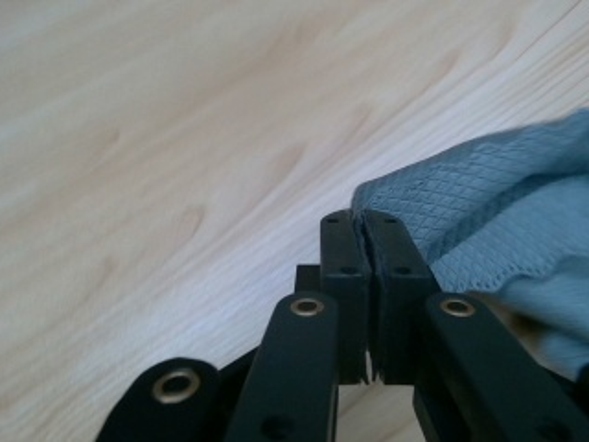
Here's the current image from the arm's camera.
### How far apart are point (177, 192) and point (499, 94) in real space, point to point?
5.8 inches

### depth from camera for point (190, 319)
6.0 inches

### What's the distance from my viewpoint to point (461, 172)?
5.5 inches

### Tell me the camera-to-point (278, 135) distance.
7.1 inches

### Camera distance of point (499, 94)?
6.6 inches

